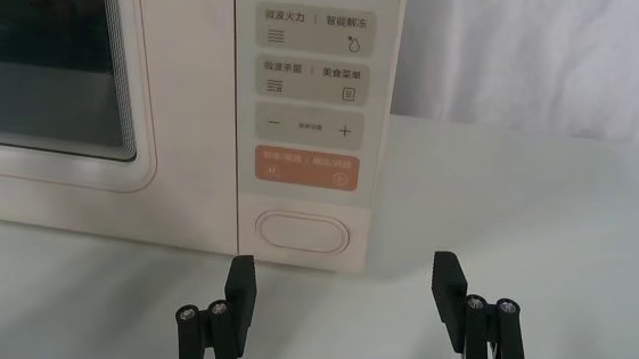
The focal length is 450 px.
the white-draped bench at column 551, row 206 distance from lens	39 cm.
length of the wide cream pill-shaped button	6 cm.
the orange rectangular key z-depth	25 cm.
